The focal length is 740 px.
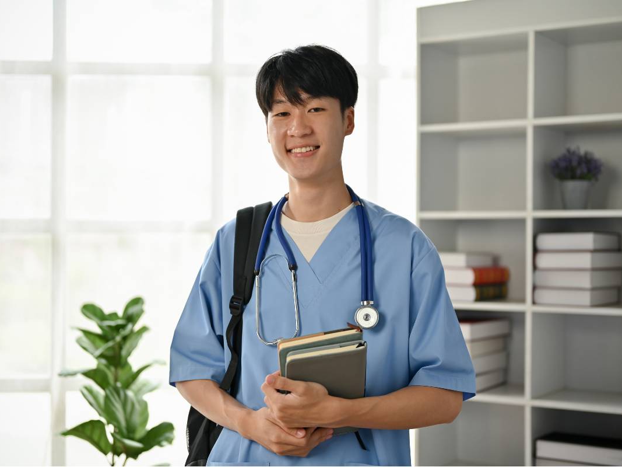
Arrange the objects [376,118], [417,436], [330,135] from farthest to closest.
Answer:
[376,118]
[417,436]
[330,135]

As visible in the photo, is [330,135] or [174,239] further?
[174,239]

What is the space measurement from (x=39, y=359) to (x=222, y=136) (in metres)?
1.36

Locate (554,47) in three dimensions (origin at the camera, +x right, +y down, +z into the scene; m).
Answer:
(0.92, -0.70, 2.82)

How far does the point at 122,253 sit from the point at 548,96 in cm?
202

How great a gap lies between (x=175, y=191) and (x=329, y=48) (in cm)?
210

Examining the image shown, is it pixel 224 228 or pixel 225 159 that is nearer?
pixel 224 228

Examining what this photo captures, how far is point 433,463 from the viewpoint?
292 centimetres

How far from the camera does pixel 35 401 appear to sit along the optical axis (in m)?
3.49

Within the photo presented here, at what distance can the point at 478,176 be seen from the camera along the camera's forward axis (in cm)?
312

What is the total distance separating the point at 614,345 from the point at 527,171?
77cm

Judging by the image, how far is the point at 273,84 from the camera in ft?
4.93

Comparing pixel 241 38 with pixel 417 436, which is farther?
pixel 241 38

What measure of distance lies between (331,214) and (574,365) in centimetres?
176

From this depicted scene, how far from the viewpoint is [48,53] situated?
137 inches

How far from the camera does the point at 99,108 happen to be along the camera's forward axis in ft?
11.5

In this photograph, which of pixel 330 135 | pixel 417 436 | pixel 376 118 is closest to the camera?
pixel 330 135

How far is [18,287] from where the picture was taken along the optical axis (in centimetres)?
348

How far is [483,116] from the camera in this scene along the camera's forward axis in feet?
10.2

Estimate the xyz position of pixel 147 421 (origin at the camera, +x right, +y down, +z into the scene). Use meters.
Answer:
(-0.67, 0.76, 3.03)

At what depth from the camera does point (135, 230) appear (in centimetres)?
351

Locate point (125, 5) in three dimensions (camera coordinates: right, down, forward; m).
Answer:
(-0.87, -1.07, 3.49)

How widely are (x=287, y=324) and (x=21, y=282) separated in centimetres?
238
